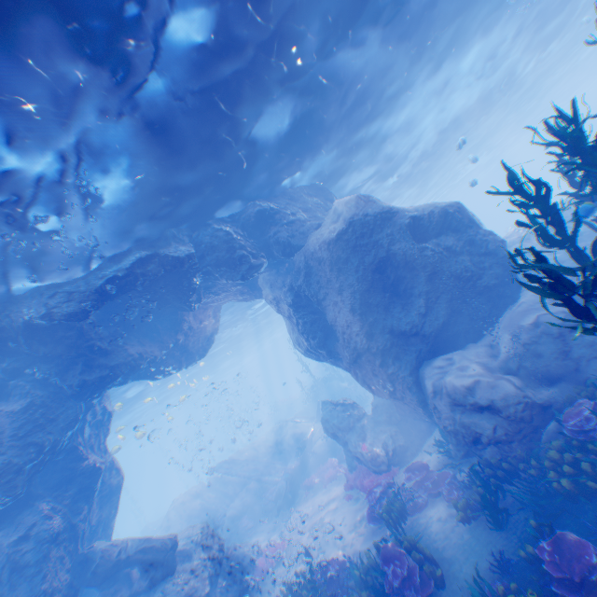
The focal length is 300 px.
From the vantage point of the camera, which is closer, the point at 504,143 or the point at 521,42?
the point at 521,42

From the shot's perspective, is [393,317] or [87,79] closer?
[87,79]

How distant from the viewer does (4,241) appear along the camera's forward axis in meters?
7.19

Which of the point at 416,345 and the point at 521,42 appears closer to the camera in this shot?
the point at 416,345

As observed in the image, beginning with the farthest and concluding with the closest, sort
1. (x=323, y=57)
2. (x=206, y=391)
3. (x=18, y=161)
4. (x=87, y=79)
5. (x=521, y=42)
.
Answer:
(x=206, y=391), (x=521, y=42), (x=323, y=57), (x=18, y=161), (x=87, y=79)

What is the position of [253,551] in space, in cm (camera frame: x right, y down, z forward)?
(-203, 1138, 1341)

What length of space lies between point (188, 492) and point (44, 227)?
22.9 meters

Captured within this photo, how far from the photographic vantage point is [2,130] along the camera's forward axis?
5422 mm

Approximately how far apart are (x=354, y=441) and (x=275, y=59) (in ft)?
48.5

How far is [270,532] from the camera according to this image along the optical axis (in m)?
17.4

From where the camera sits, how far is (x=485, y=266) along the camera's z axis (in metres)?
10.5

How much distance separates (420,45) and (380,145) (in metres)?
5.44

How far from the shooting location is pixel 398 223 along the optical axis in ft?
34.8

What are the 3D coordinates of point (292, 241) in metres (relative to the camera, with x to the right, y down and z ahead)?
(-0.26, -2.42, 12.62)

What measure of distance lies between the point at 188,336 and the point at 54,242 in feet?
22.7

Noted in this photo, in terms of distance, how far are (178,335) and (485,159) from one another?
2118 inches

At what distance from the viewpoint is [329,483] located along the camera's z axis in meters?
18.0

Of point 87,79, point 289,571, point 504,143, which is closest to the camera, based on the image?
point 87,79

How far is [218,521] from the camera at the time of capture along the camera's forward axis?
65.8 ft

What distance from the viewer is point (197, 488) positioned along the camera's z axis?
76.5ft

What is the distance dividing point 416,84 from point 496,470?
15.5m

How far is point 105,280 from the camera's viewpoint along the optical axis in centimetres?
918

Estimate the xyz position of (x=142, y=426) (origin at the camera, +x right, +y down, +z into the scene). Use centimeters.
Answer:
(-2470, 2028, 4719)
